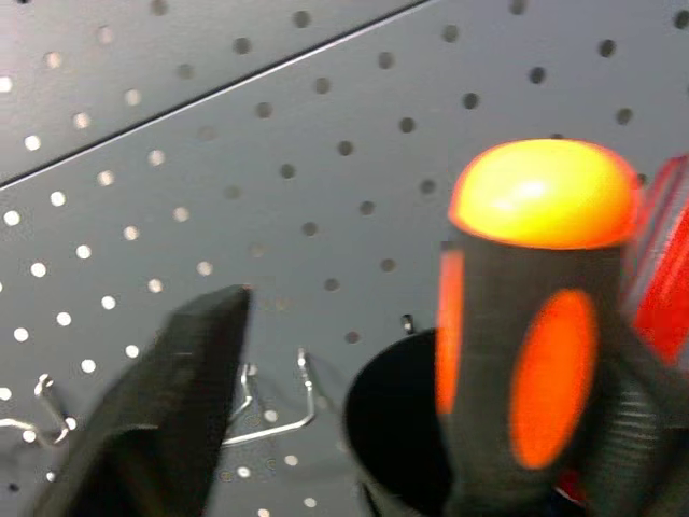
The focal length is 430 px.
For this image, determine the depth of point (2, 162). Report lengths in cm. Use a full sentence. The distance from the camera to point (2, 162) is 20 cm.
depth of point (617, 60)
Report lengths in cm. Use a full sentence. Seen from the camera, point (617, 60) lies at a depth of 17 cm.
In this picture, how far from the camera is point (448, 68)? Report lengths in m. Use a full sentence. Point (448, 68) is at a depth of 0.18 m.
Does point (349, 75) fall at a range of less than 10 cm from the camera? No
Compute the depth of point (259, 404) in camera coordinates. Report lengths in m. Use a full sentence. From where the picture was taken, point (259, 404) is about 0.23 m away.
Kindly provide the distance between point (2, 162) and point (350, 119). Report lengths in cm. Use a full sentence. Going straight from point (2, 162) to point (350, 119) covers 17 cm.
